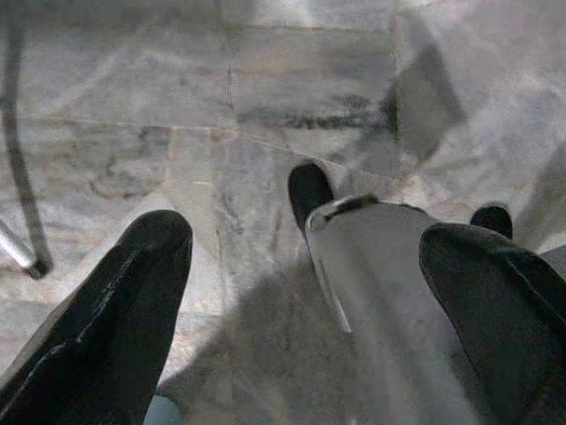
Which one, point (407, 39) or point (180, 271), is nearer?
point (180, 271)

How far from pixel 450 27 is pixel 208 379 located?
71.2 centimetres

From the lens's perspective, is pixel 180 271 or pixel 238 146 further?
pixel 238 146

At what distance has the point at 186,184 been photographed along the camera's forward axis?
625mm

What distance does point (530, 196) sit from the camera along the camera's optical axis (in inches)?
24.28

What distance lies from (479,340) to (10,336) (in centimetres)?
80.4

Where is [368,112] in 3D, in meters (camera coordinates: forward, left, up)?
(0.609, -0.138, 0.163)

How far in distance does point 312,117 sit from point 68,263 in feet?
1.573

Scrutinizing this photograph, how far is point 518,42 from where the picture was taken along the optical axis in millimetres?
596

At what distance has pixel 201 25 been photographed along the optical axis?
0.601m

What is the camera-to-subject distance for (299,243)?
0.629 metres

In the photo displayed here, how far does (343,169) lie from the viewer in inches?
24.29

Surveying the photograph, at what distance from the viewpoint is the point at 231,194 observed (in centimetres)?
62.5

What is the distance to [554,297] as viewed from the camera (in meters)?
0.062

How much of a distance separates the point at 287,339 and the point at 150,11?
0.582 m

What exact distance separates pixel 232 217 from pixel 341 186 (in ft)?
0.614

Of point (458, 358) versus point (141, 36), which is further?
point (141, 36)

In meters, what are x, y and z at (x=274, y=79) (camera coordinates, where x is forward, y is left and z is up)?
(0.606, 0.014, 0.214)

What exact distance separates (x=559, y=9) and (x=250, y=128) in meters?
0.523

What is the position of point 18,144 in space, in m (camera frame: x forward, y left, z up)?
(0.629, 0.441, 0.112)

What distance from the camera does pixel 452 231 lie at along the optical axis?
3.60 inches
